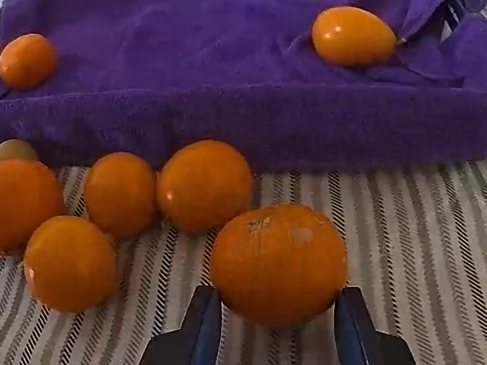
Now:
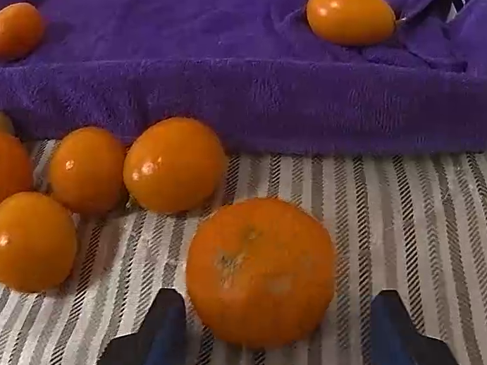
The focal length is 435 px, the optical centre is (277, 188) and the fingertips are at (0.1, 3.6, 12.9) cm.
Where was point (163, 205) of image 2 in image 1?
[196, 223]
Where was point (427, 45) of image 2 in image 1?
[426, 63]
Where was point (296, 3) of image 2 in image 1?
[300, 28]
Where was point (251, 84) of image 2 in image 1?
[271, 107]
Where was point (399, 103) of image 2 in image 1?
[404, 119]
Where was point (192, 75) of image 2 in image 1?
[218, 99]
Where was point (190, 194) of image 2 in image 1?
[220, 212]
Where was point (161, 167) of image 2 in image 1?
[192, 187]
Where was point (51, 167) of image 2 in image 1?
[83, 192]
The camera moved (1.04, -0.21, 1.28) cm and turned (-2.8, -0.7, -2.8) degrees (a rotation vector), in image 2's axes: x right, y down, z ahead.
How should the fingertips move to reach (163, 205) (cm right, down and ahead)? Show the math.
Same point in image 1: (196, 223)
Lens distortion: small
Without the rotation = (196, 223) rotated by (2.8, 0.7, 2.8) degrees = (201, 198)
Shift in x = 201 - 163 = 38 px
Pixels from centre = 201 - 277 = -76 px
Depth = (focal length · move right - pixels from centre · move ahead) / shift = (435 · 1.04 - (-76) · 1.28) / 38 = (452.4 - (-97.28)) / 38 = 549.68 / 38 = 14.5 cm
Right of the camera = (x - centre x) · depth / focal length = (163 - 277) · 14.5 / 435 = -3.8 cm
Down from the camera = (y - centre y) · depth / focal length = (205 - 188) · 14.5 / 435 = 0.6 cm
From the fingertips = (right, down, depth) - fingertips = (-3.8, 0.6, 14.5) - (0.1, 3.6, 12.9) = (-3.9, -3.0, 1.6) cm
Between the fingers? no
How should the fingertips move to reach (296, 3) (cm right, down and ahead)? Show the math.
Same point in image 1: (300, 28)
Lens distortion: significant, but it mostly cancels in the depth
Without the rotation = (300, 28) rotated by (2.8, 0.7, 2.8) degrees = (314, 5)
Shift in x = 314 - 296 = 18 px
Pixels from centre = 314 - 277 = 37 px
Depth = (focal length · move right - pixels from centre · move ahead) / shift = (435 · 1.04 - 37 · 1.28) / 18 = (452.4 - 47.36) / 18 = 405.04 / 18 = 22.5 cm
Right of the camera ≈ 1.0 cm
Down from the camera ≈ -10.3 cm
From the fingertips = (right, down, depth) - fingertips = (1.0, -10.3, 22.5) - (0.1, 3.6, 12.9) = (0.9, -13.9, 9.6) cm
Between the fingers? no
